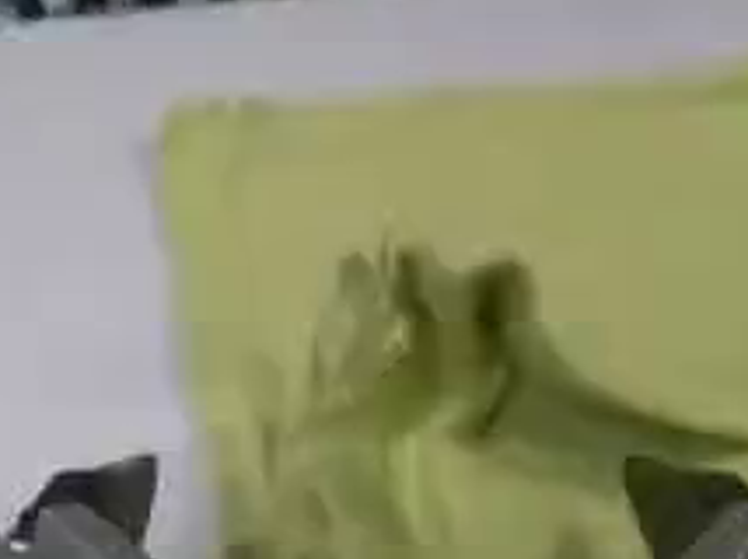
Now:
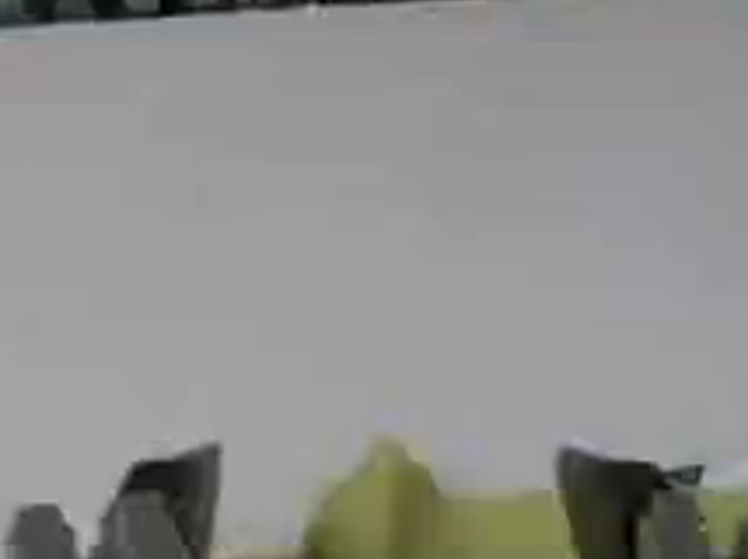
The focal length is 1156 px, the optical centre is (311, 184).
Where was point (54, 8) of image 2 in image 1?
[103, 12]
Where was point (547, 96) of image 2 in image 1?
[617, 70]
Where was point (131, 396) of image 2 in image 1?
[162, 405]
